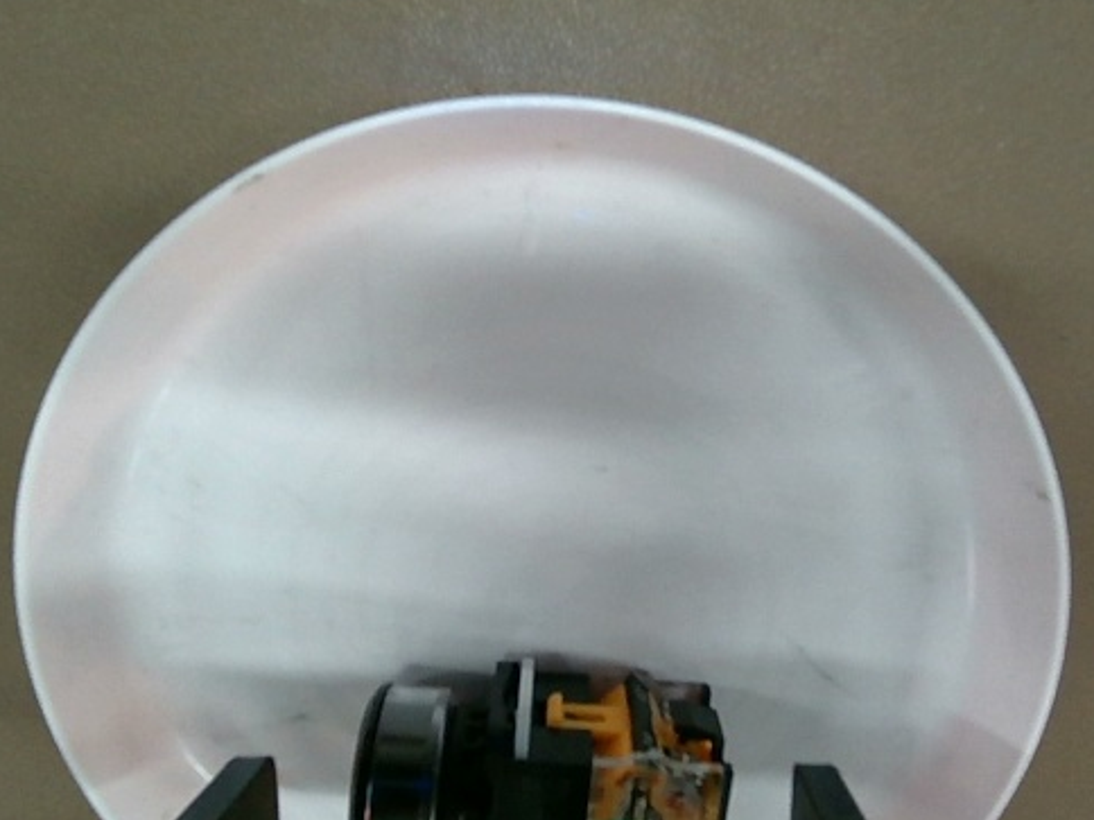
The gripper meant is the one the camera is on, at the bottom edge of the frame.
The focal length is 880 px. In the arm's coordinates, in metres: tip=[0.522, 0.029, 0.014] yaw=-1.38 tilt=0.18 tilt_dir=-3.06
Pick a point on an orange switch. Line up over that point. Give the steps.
Orange switch: at (539, 794)
Going straight down, the gripper lands at: (542, 785)
Offset right in the image ≈ 0.000 m
Offset up in the image ≈ 0.007 m
Image right, in the arm's axes = (cos(yaw), sin(yaw)) = (cos(-1.38), sin(-1.38)) = (0.190, -0.982)
Image up, in the arm's axes = (-sin(yaw), cos(yaw)) = (0.982, 0.190)
Move = offset right * image right + offset up * image up = 0.000 * (0.190, -0.982) + 0.007 * (0.982, 0.190) = (0.007, 0.001) m
Target = tip + move = (0.522, 0.029) + (0.007, 0.001) = (0.529, 0.030) m
Length of the move = sqrt(0.007^2 + 0.001^2) = 0.007 m
Lined up before the move (within 0.02 m)? 0.007 < 0.02, so yes
